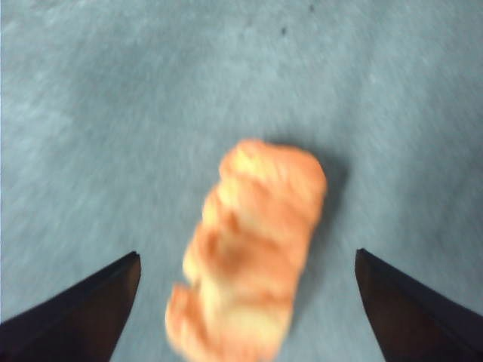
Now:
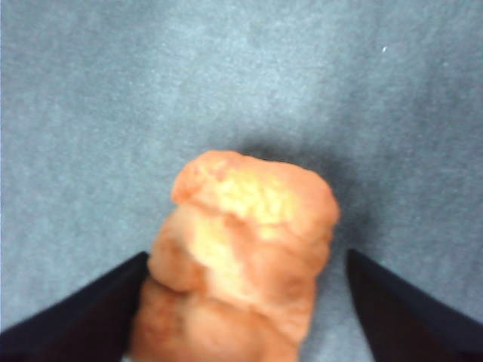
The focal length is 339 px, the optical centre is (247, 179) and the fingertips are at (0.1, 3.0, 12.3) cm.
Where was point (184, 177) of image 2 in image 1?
[228, 158]
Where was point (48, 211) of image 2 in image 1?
[136, 188]
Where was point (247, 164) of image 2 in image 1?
[268, 148]
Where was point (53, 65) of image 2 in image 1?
[146, 90]
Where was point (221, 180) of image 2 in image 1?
[251, 159]
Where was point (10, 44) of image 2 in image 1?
[118, 77]
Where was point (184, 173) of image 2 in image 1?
[228, 156]
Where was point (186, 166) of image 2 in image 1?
[229, 151]
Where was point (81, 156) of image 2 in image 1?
[160, 151]
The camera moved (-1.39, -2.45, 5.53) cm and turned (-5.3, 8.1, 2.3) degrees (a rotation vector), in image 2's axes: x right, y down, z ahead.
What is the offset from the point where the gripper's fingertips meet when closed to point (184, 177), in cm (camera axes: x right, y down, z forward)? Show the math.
Match in image 1: (228, 158)
Lens distortion: small
Without the rotation = (228, 158) rotated by (5.3, -8.1, -2.3) degrees = (177, 127)
Disparity in y = 127 − 177 = -50 px
Pixels from centre = 127 − 179 = -52 px
Depth = (focal length × move down − pixels from centre × move ahead) ÷ disparity = (339 × (-2.45) − (-52) × 5.53) ÷ (-50) = (-830.55 − (-287.56)) ÷ (-50) = -542.99 ÷ (-50) = 10.9 cm
Right of the camera = (x − centre x) × depth ÷ focal length = (184 − 247) × 10.9 ÷ 339 = -2.0 cm
Down from the camera = (y − centre y) × depth ÷ focal length = (177 − 179) × 10.9 ÷ 339 = -0.1 cm
From the fingertips = (right, down, depth) − fingertips = (-2.0, -0.1, 10.9) − (0.1, 3.0, 12.3) = (-2.1, -3.1, -1.4) cm
Between the fingers? no
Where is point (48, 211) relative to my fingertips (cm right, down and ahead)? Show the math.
Match in image 1: (136, 188)
Lens distortion: small
Without the rotation = (136, 188) rotated by (5.3, -8.1, -2.3) degrees = (80, 162)
Disparity in y = 162 − 211 = -49 px
Pixels from centre = 162 − 179 = -17 px
Depth = (focal length × move down − pixels from centre × move ahead) ÷ disparity = (339 × (-2.45) − (-17) × 5.53) ÷ (-49) = (-830.55 − (-94.01)) ÷ (-49) = -736.54 ÷ (-49) = 15.0 cm
Right of the camera = (x − centre x) × depth ÷ focal length = (48 − 247) × 15.0 ÷ 339 = -8.8 cm
Down from the camera = (y − centre y) × depth ÷ focal length = (211 − 179) × 15.0 ÷ 339 = 1.4 cm
From the fingertips = (right, down, depth) − fingertips = (-8.8, 1.4, 15.0) − (0.1, 3.0, 12.3) = (-8.9, -1.6, 2.7) cm
Between the fingers? no
